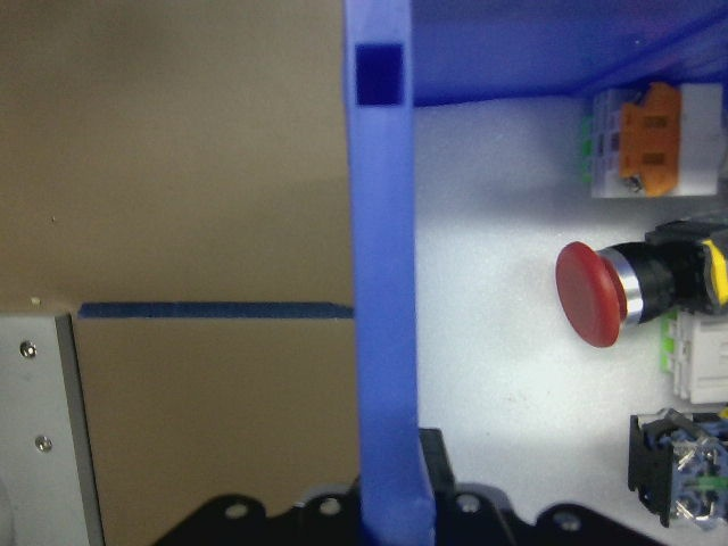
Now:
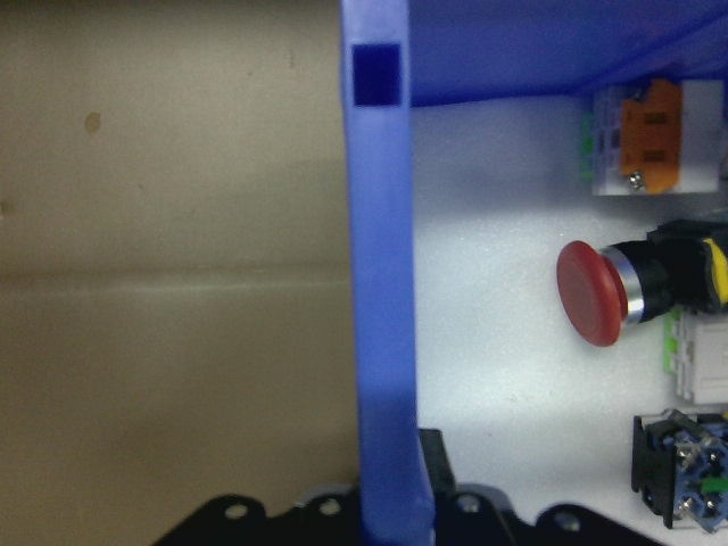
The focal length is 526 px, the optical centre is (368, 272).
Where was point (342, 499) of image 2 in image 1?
on the gripper
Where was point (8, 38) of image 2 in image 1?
out of view
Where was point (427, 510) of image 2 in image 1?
on the gripper
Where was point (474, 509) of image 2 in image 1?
on the gripper
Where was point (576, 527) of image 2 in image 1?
on the gripper
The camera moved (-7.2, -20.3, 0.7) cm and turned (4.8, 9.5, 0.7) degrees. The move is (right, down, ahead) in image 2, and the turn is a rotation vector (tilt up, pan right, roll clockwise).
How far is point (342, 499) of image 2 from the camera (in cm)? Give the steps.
Same point in image 1: it moves with the camera, so can't triangulate
Estimated depth ≈ 11.6 cm
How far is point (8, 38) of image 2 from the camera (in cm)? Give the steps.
Same point in image 1: out of view, so can't triangulate
Estimated depth ≈ 21.6 cm
